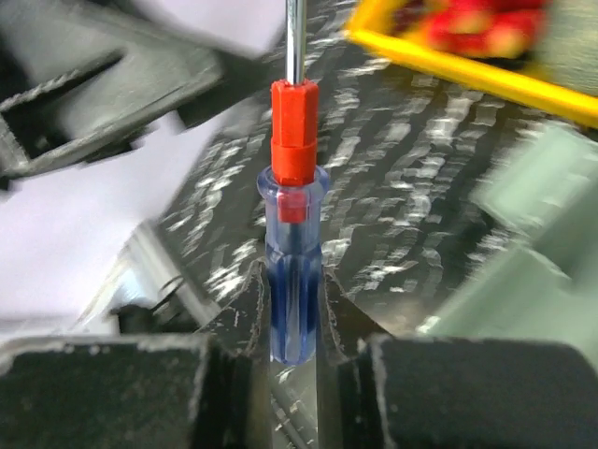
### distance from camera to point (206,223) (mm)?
668 millimeters.

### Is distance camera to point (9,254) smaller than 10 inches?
No.

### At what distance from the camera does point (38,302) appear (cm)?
73.9 centimeters.

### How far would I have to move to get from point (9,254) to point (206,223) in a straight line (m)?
0.358 meters.

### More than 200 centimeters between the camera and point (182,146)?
No.

